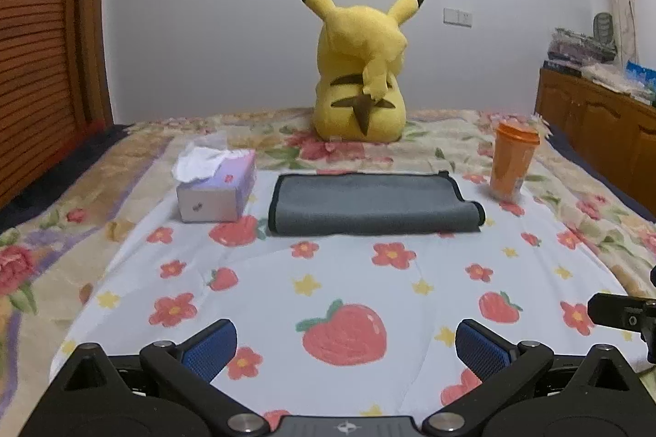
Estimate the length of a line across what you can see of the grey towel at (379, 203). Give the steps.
Physical span ≈ 29.6 cm
Edge pixels: (270, 205), (478, 202)
Span in the image = √((478 − 270)² + (205 − 202)²) = 208 px
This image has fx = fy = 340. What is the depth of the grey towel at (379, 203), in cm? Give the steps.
Depth = focal length × physical span ÷ span in the image = 340 × 29.6 ÷ 208 = 48.4 cm
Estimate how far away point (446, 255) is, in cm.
41.7
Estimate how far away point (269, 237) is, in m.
0.432
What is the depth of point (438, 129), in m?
0.940
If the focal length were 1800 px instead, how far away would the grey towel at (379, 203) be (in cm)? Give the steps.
Depth = focal length × physical span ÷ span in the image = 1800 × 29.6 ÷ 208 = 256.2 cm
